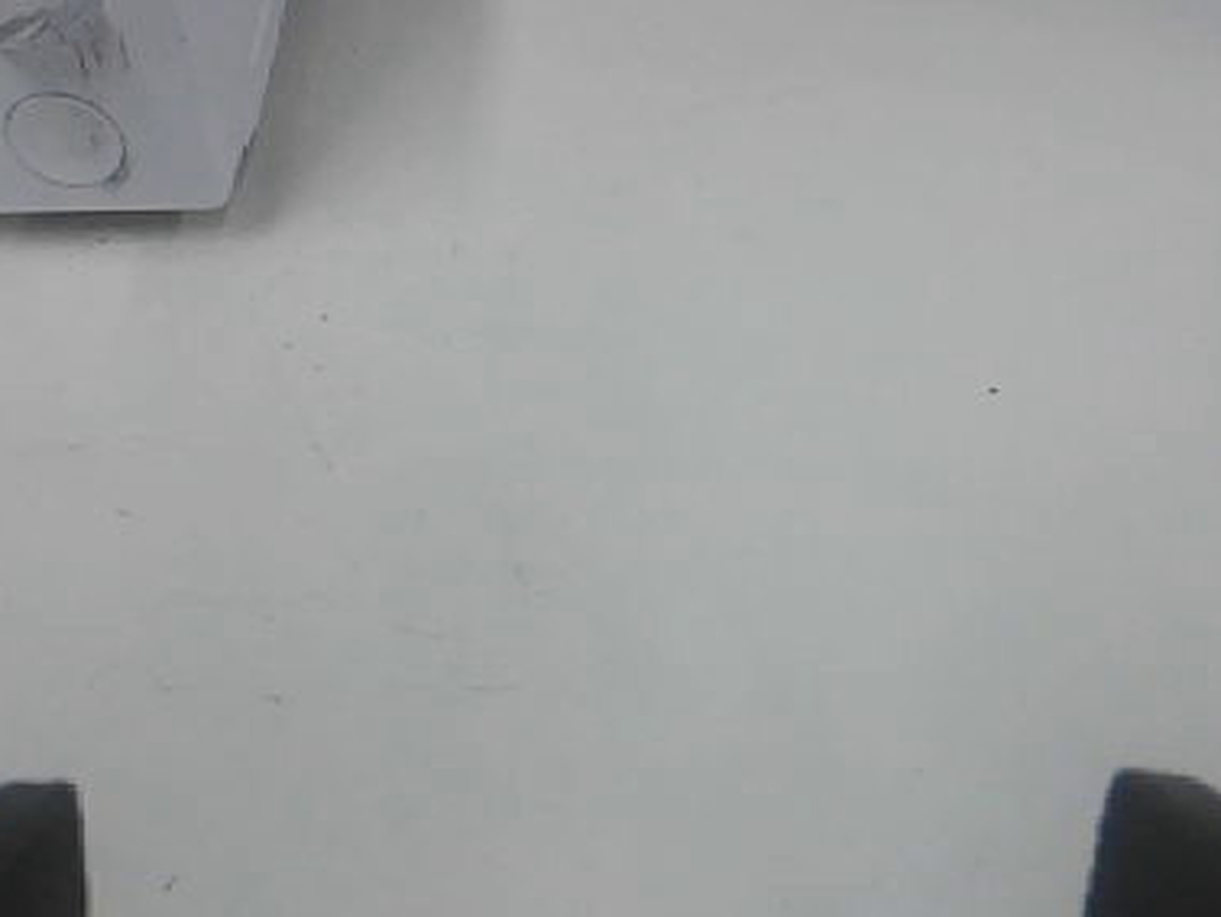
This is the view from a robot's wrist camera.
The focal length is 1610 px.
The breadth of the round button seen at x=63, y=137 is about 3.6 centimetres.
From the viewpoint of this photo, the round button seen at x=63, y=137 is 50.3 centimetres away.
